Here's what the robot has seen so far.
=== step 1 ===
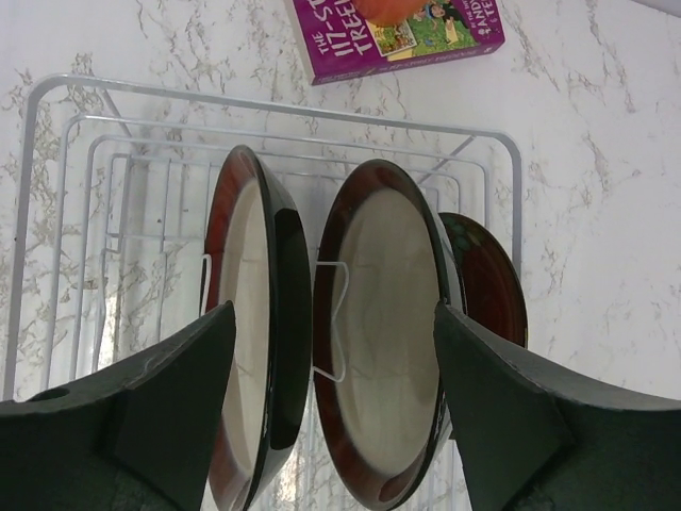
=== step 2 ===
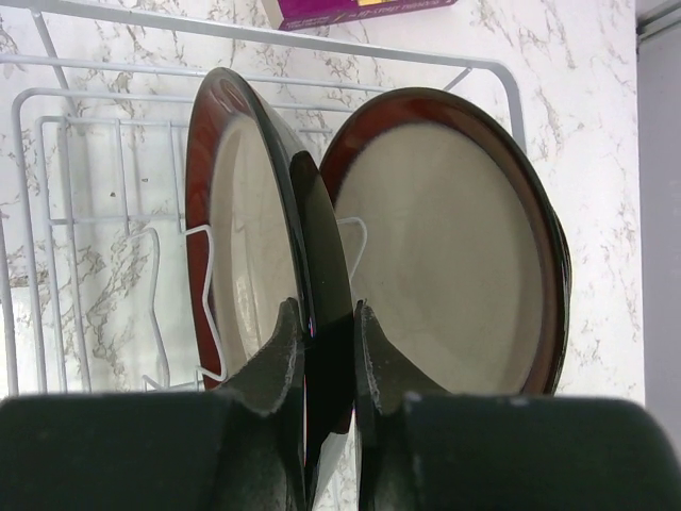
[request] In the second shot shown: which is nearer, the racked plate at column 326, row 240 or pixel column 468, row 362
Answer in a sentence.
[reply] The racked plate at column 326, row 240 is nearer the lens.
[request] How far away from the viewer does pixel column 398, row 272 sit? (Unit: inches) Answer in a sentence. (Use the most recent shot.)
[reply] Its depth is about 9.3 inches.
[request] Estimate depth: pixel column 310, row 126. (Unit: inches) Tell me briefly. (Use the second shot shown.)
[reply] 13.4 inches, roughly.
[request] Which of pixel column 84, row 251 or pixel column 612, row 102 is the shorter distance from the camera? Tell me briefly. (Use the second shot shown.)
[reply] pixel column 84, row 251
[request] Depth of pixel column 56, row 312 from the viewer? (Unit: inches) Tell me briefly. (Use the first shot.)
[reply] About 12.6 inches from the camera.
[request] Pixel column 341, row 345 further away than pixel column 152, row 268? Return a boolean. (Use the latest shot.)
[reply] false
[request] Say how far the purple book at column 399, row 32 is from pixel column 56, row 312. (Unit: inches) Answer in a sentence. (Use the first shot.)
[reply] It comes to 14.7 inches.
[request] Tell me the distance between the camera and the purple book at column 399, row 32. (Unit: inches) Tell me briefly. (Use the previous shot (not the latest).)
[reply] 14.8 inches from the camera.
